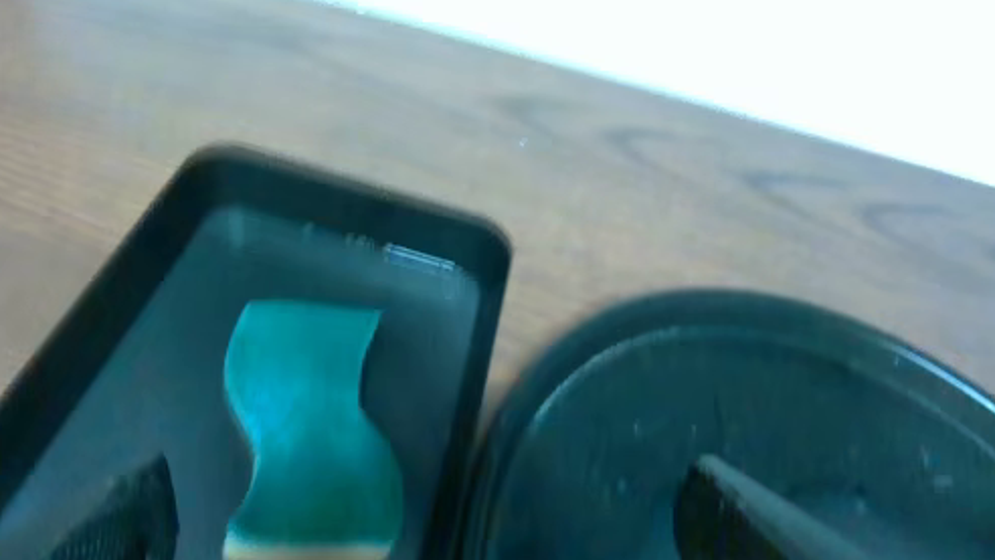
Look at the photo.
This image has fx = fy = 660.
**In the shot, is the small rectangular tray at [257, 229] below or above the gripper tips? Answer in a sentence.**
The small rectangular tray at [257, 229] appears above the gripper tips in the shot.

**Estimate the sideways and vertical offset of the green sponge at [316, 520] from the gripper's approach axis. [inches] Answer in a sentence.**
The in-plane displacement from the gripper axis to the green sponge at [316, 520] amounts to 1.7 inches left and 5.2 inches down.

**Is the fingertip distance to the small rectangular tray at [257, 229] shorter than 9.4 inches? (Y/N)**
N.

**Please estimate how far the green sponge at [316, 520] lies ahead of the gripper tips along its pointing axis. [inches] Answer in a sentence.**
The remaining forward travel before the fingers are even with the green sponge is 4.5 inches.

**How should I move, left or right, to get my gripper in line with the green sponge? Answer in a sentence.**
To bring the tool in line with the green sponge, nudge it left.

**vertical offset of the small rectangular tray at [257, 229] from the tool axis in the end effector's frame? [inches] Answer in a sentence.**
The up/down offset of the small rectangular tray at [257, 229] from the tool axis, in the gripper's own frame, is 3.3 inches down.

